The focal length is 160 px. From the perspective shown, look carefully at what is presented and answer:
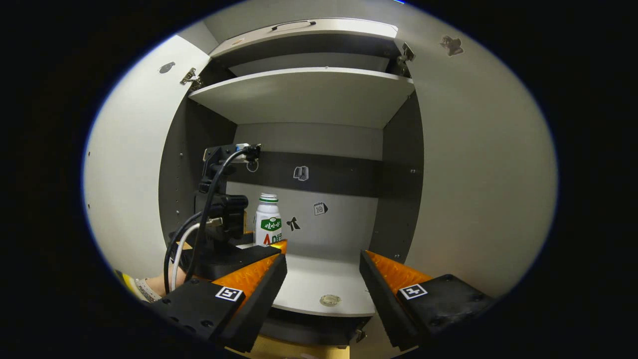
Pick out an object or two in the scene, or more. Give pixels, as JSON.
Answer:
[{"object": "doors", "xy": [479, 174]}]

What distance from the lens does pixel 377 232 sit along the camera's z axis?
0.376 metres

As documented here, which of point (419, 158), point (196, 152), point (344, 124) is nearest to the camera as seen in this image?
point (419, 158)

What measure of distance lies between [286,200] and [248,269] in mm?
339

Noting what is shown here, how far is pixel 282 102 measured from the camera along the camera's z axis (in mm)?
318

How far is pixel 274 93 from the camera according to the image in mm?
276

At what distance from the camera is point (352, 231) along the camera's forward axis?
420 mm

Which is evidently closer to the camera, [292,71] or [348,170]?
[292,71]

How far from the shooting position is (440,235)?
0.108 meters

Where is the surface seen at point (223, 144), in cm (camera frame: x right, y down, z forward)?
(-30.5, -13.9, 42.2)

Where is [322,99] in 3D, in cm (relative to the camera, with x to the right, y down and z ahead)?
(0.6, -20.4, 29.5)

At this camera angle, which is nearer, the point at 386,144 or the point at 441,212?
the point at 441,212

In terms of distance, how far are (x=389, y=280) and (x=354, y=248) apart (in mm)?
363

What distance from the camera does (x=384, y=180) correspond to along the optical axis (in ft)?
1.248

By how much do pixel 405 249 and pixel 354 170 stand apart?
27.0 centimetres

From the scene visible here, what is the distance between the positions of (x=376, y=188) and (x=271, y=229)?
0.289 metres

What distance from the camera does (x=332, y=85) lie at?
0.780ft

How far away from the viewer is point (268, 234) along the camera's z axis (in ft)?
0.935
